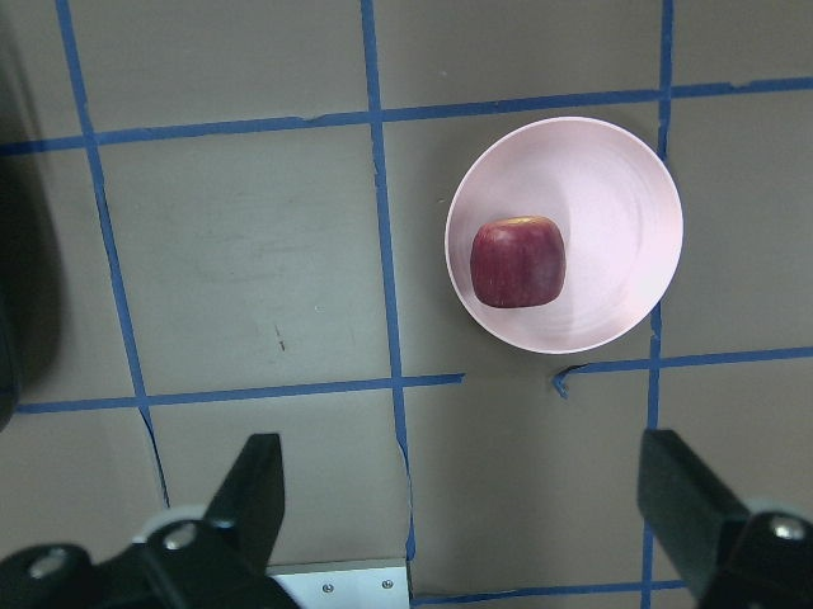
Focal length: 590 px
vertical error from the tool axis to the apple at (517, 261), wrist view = 0.9 cm up
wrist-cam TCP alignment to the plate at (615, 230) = 15.0 cm right and 2.7 cm up
